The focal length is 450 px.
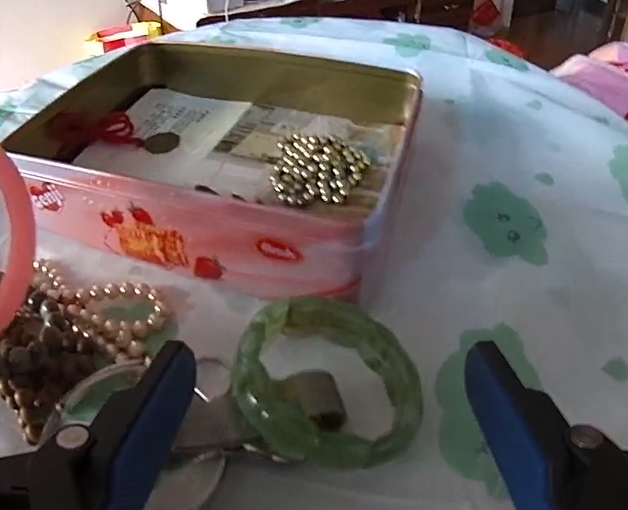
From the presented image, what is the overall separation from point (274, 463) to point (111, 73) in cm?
25.2

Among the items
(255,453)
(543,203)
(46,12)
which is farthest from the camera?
(46,12)

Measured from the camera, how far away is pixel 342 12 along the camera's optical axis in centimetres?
136.4

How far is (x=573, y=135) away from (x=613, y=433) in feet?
0.71

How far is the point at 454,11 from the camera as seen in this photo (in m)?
1.73

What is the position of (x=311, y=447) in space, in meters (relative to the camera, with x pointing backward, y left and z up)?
(-0.111, 0.001, -0.052)

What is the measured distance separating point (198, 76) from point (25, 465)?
277mm

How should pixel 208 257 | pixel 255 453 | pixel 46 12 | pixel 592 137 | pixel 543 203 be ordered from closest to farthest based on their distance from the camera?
pixel 255 453 → pixel 208 257 → pixel 543 203 → pixel 592 137 → pixel 46 12

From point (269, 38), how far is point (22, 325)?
12.92 inches

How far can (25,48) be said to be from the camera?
113.0 centimetres

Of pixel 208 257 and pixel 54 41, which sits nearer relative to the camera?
pixel 208 257

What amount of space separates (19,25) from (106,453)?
61.44 inches

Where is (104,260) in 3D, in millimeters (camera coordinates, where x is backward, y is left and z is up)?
(-193, 98, -4)

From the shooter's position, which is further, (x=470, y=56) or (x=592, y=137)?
(x=470, y=56)

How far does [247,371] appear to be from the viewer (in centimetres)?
12.4

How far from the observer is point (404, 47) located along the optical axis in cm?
35.5

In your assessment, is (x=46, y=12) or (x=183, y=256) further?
(x=46, y=12)

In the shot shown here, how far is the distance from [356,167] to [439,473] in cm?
15.8

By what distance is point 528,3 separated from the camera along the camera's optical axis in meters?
2.69

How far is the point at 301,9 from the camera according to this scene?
4.046 ft

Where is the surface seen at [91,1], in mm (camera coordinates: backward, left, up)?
(-1177, 757, 834)

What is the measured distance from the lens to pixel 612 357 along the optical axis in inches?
6.01

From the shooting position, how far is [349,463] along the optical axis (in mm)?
114
